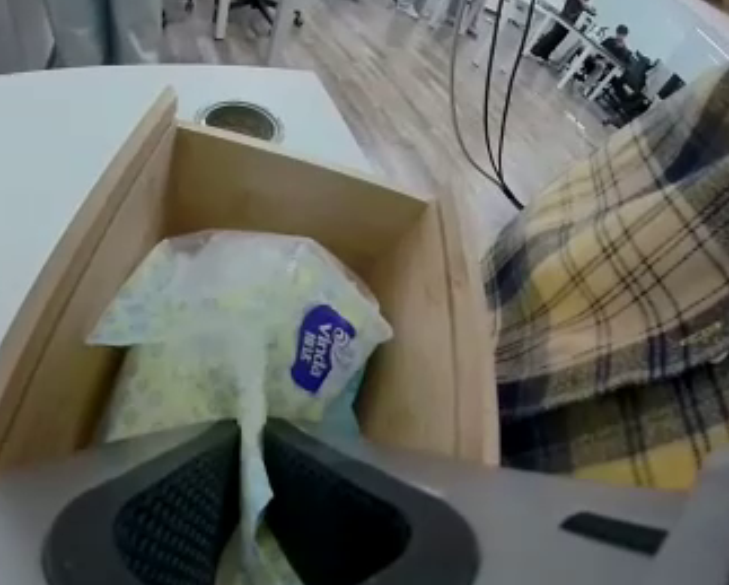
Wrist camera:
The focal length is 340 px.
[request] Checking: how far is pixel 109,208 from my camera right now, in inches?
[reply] Around 2.8 inches
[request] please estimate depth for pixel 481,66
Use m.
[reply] Around 2.801 metres
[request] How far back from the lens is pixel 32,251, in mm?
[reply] Around 119 millimetres
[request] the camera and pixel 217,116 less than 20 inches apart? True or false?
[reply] True
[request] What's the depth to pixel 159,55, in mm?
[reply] Around 709 millimetres
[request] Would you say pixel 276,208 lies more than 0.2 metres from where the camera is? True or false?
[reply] False
